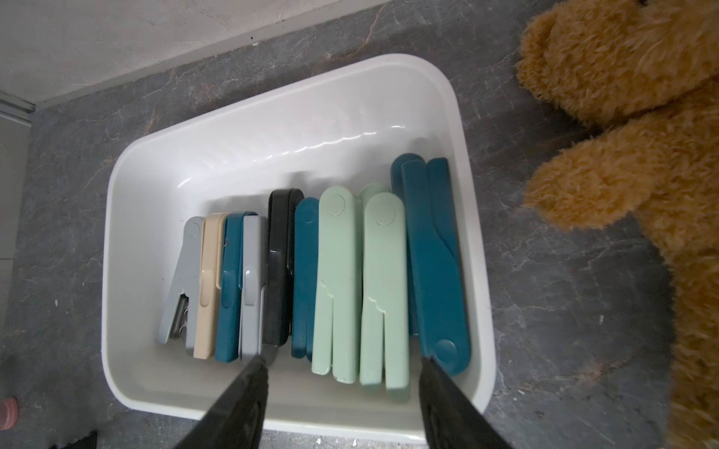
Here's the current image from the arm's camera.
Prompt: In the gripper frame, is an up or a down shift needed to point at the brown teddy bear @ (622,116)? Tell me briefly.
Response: It's up.

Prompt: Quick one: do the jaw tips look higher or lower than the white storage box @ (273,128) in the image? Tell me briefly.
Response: In the image, the jaw tips appear lower than the white storage box @ (273,128).

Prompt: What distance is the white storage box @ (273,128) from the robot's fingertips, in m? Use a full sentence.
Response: The distance separating the white storage box @ (273,128) from the fingertips is 0.212 m.

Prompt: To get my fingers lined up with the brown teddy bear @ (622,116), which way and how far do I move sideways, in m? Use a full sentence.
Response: The off-center distance of the brown teddy bear @ (622,116) from the gripper centerline is 0.177 m right.

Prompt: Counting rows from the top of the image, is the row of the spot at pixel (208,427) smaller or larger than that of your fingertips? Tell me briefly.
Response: The row number is larger for the spot at pixel (208,427).

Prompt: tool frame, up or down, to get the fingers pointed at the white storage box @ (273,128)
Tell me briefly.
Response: The gripper should go up.

